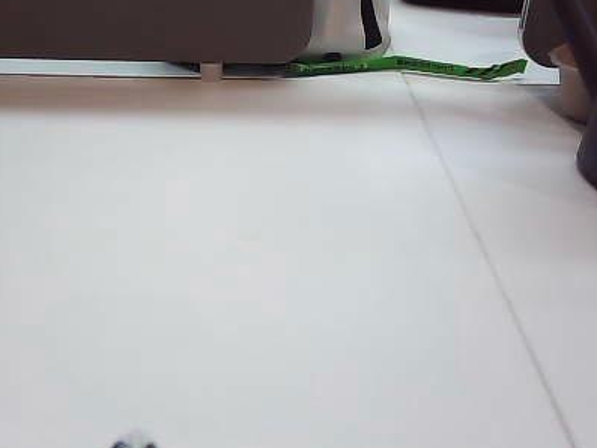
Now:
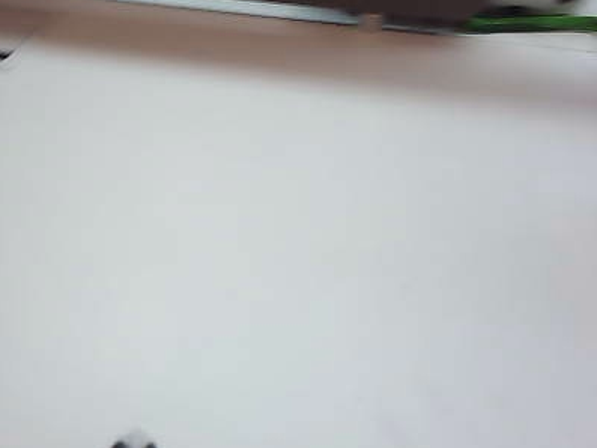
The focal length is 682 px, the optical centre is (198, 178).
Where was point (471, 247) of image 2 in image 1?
[313, 211]
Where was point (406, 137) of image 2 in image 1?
[249, 145]
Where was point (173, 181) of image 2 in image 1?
[30, 191]
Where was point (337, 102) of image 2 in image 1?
[186, 127]
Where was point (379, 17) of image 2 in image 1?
[217, 67]
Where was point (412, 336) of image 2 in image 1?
[266, 276]
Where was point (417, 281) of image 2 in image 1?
[267, 239]
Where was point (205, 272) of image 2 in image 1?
[64, 253]
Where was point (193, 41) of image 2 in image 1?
[47, 95]
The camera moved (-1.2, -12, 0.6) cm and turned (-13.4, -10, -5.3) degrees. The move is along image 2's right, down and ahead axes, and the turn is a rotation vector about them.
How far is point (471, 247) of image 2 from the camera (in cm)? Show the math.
Same point in image 1: (313, 211)
Lens distortion: small
Without the rotation = (313, 211) rotated by (13.4, 10, 5.3) degrees = (447, 65)
Disparity in y = 65 - 247 = -182 px
Pixels from centre = 65 - 178 = -113 px
Depth = (focal length * move down - pixels from centre * move ahead) / disparity = (682 * (-12) - (-113) * 0.6) / (-182) = (-8184 - (-67.8)) / (-182) = -8116.2 / (-182) = 44.6 cm
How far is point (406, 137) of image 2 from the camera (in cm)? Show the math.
Same point in image 1: (249, 145)
Lens distortion: small
Without the rotation = (249, 145) rotated by (13.4, 10, 5.3) degrees = (387, -12)
Disparity in y = -12 - 137 = -149 px
Pixels from centre = -12 - 178 = -190 px
Depth = (focal length * move down - pixels from centre * move ahead) / disparity = (682 * (-12) - (-190) * 0.6) / (-149) = (-8184 - (-114)) / (-149) = -8070 / (-149) = 54.2 cm
